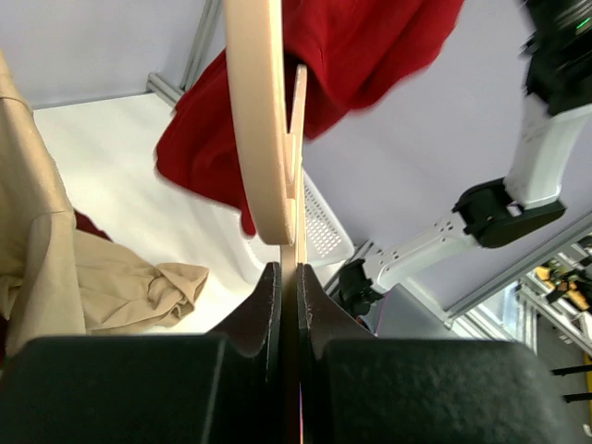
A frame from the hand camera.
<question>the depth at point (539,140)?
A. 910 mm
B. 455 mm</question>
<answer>B</answer>
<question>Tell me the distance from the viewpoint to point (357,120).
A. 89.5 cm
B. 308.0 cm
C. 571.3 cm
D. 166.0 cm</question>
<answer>A</answer>
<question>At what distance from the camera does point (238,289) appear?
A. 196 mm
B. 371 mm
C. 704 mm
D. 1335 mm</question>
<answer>C</answer>
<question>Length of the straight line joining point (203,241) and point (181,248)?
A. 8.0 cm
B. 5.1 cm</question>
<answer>B</answer>
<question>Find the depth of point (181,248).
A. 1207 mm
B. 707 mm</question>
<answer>B</answer>
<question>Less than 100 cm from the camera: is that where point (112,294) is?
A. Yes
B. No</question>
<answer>A</answer>
